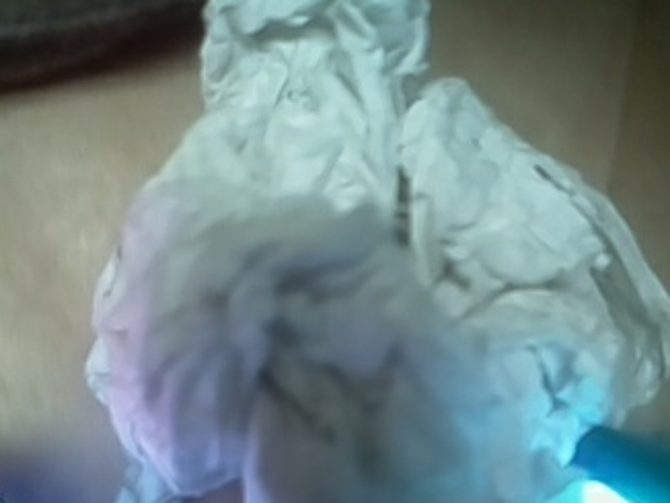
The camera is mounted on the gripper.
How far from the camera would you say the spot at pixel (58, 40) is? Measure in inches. 2.9 in
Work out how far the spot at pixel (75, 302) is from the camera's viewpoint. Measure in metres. 0.077 m
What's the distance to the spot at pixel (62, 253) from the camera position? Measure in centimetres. 7.8 cm
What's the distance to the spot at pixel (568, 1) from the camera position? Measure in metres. 0.091 m
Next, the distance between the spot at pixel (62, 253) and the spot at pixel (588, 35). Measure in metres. 0.072 m
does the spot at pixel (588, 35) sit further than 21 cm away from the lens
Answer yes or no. No
